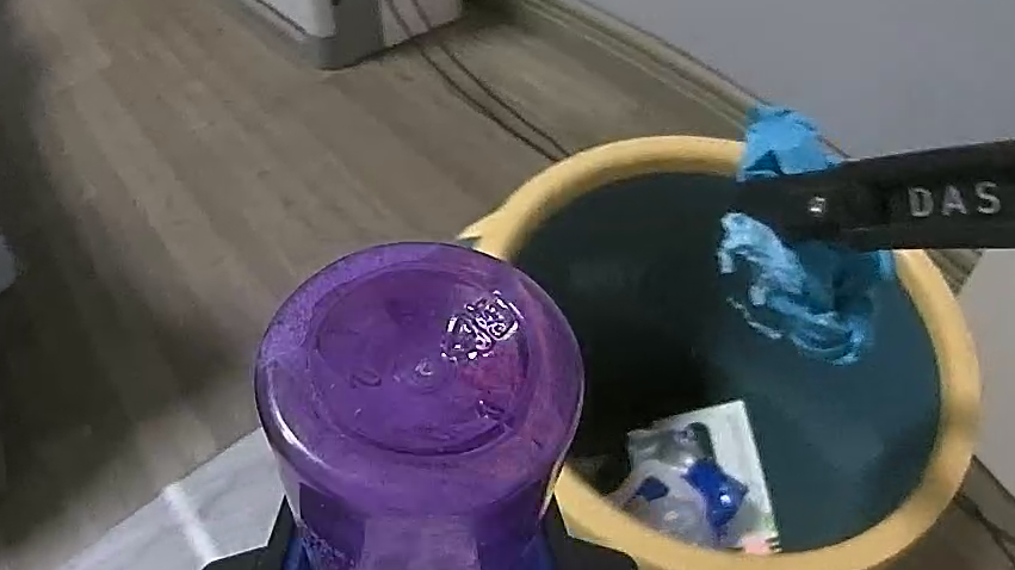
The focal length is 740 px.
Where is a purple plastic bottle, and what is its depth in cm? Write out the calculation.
Location: (422, 434)
Opposite edges: (288, 501), (581, 402)
Span in pixels = √((581 - 288)² + (501 - 402)²) = 309 px
True span ≈ 3.5 cm
Distance = focal length · true span / span in pixels = 740 · 3.5 / 309 = 8.4 cm
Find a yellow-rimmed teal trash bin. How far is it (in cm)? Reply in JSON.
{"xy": [947, 363], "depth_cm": 29.7}
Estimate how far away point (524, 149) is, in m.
0.817
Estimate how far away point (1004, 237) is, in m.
0.101
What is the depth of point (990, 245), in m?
0.105
